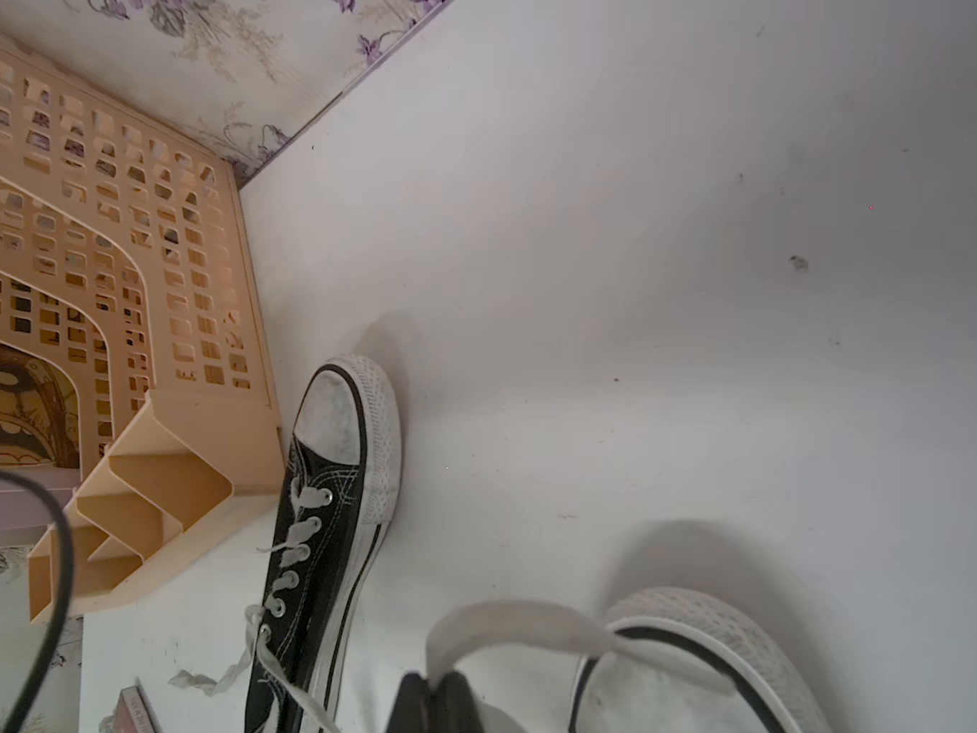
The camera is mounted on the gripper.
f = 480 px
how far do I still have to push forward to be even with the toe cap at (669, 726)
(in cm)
3.5 cm along the approach axis.
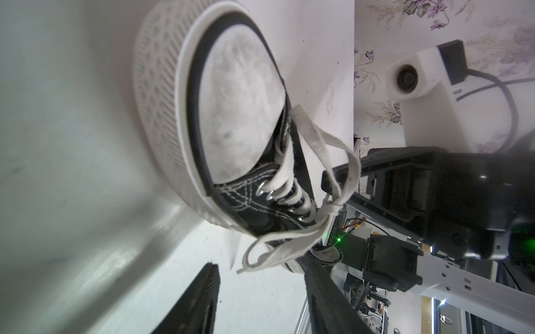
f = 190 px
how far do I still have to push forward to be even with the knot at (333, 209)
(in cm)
4.0 cm along the approach axis.
